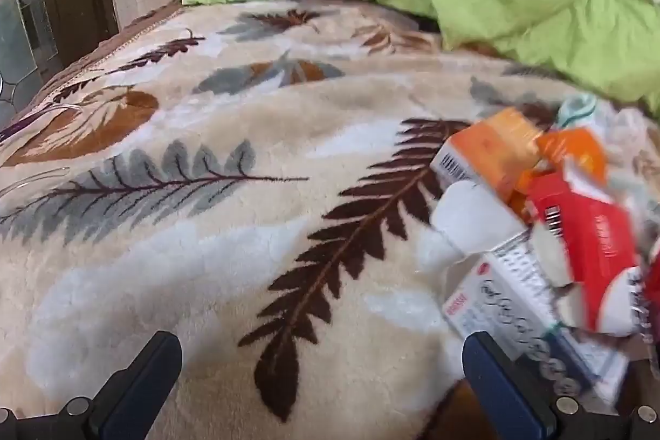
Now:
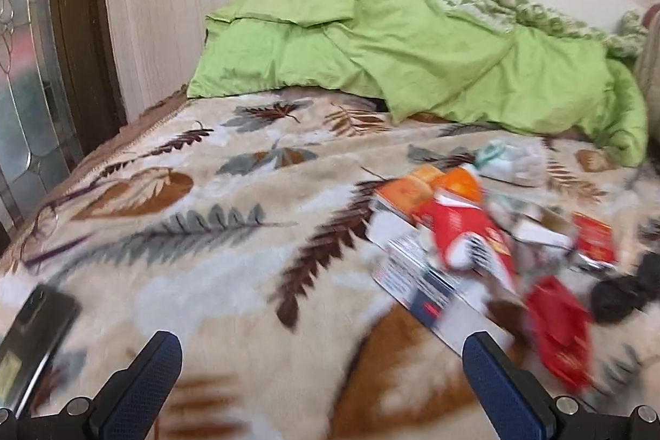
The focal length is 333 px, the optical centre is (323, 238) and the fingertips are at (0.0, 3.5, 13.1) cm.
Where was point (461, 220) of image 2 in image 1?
[609, 232]
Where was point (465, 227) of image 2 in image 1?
[618, 250]
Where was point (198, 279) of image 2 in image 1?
[128, 280]
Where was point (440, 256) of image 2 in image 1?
[585, 306]
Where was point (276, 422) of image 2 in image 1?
out of view
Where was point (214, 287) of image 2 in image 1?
[147, 305]
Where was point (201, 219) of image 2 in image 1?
[151, 165]
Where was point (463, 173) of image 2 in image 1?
[587, 138]
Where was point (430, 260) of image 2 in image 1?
[561, 307]
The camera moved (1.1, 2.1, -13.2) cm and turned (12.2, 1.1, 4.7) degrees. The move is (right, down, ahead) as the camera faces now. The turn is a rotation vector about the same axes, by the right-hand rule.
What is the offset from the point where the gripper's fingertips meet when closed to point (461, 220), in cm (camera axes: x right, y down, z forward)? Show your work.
Match in image 1: (609, 232)
Lens distortion: too large to triangulate
Depth by eye ≈ 22.8 cm
Right of the camera ≈ 10.1 cm
Down from the camera ≈ -1.3 cm
Offset = (right, down, depth) - fingertips = (10.1, -1.3, 22.8) - (0.0, 3.5, 13.1) = (10.1, -4.8, 9.7) cm
Between the fingers? no
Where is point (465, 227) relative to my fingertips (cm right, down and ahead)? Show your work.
Match in image 1: (618, 250)
Lens distortion: too large to triangulate
Depth by eye ≈ 22.1 cm
Right of the camera ≈ 10.1 cm
Down from the camera ≈ -0.7 cm
Offset = (right, down, depth) - fingertips = (10.1, -0.7, 22.1) - (0.0, 3.5, 13.1) = (10.1, -4.2, 9.0) cm
Between the fingers? no
